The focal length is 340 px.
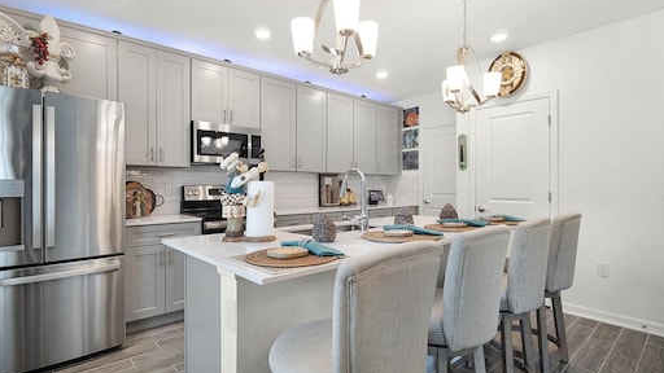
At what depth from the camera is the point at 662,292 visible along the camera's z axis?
287cm

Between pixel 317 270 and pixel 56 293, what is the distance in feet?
6.71

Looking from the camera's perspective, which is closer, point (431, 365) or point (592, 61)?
point (431, 365)

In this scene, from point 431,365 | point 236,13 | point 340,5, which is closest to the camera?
point 340,5

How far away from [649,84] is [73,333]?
4.85 m

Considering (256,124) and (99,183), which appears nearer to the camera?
(99,183)

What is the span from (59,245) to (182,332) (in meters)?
1.20

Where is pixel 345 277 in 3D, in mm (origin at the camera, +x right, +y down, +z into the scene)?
(34, 240, 884)

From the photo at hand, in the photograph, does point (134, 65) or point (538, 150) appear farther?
point (538, 150)

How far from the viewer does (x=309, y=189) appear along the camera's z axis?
4635 mm

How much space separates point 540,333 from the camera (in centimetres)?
210

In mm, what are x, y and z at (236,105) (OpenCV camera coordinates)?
(-1033, -873, 3581)

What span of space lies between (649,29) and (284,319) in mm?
3735

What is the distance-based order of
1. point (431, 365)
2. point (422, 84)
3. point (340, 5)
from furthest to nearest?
point (422, 84)
point (431, 365)
point (340, 5)

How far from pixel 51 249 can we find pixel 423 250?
241cm

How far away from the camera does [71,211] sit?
2218mm

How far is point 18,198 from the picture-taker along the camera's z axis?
81.0 inches

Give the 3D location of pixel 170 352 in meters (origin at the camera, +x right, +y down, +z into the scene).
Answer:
(-1.20, 1.24, 2.44)

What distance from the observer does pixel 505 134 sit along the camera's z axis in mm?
3776

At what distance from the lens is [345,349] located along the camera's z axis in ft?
2.98

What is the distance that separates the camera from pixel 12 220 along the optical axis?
2049 mm

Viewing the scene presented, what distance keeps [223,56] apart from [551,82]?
3.41 metres

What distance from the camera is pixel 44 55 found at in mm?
2341
